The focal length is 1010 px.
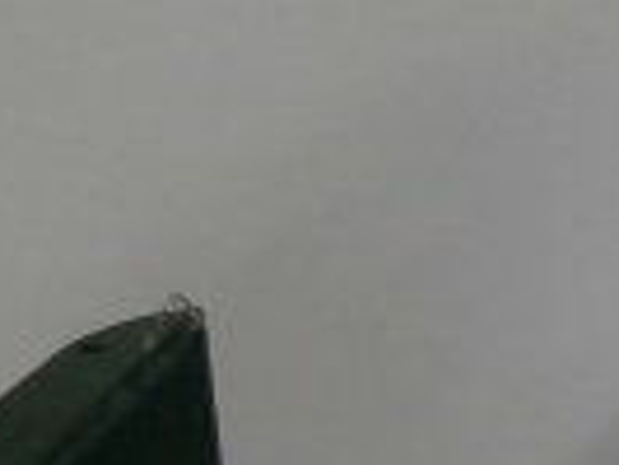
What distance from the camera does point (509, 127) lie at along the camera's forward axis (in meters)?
0.183

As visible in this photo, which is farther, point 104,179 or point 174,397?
point 104,179

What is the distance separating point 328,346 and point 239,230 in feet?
0.101

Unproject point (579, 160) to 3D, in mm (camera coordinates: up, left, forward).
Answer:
(13, -47, 174)

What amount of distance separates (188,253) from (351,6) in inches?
2.37

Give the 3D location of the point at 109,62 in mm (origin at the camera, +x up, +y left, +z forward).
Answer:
(34, 39, 225)

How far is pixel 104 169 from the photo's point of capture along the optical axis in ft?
0.692

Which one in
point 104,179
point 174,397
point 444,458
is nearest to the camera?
point 174,397

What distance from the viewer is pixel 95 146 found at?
0.704ft

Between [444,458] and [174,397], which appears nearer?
[174,397]

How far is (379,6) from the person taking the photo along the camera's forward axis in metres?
0.208

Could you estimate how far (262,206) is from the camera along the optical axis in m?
0.193

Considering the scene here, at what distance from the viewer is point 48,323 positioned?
197 millimetres

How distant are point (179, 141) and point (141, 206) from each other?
15 mm

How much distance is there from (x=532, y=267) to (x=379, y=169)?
36mm

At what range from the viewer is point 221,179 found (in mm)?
200

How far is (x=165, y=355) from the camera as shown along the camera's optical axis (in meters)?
0.090

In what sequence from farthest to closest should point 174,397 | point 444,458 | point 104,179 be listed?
point 104,179 > point 444,458 > point 174,397

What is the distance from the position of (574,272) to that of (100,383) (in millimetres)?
99

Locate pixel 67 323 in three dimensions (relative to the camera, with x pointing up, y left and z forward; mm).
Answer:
(-17, 42, 195)

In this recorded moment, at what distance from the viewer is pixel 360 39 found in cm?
20.5

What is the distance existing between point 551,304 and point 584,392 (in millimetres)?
17
